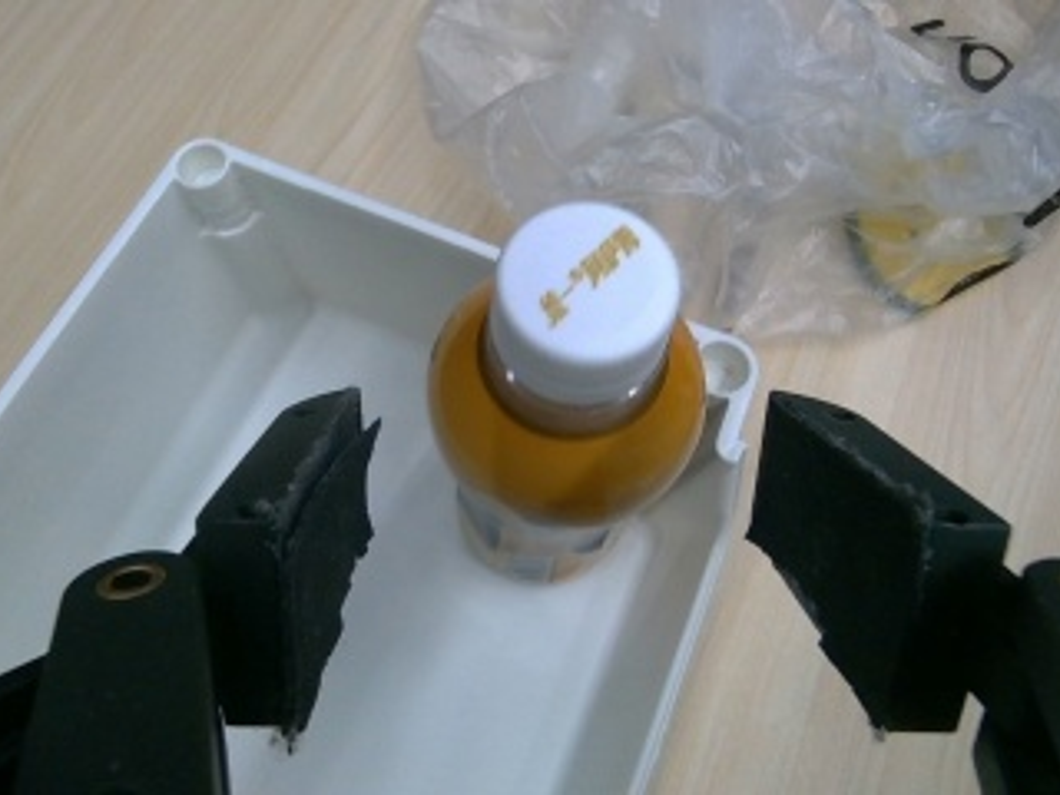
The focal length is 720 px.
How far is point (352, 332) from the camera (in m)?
0.293
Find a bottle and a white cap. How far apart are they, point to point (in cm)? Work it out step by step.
Bottle: at (564, 379), depth ≈ 11.5 cm
White cap: at (584, 306), depth ≈ 11.1 cm
Offset in the image plane ≈ 1.1 cm
Depth offset = 11.5 - 11.1 = 0.4 cm
Straight-line distance = √(offset in the image plane² + depth offset²) = √(1.1² + 0.4²) = 1.2 cm
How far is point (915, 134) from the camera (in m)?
0.254
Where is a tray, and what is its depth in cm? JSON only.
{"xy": [269, 293], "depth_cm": 28.4}
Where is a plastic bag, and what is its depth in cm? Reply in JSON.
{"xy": [849, 140], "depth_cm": 26.3}
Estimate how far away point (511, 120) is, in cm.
23.2
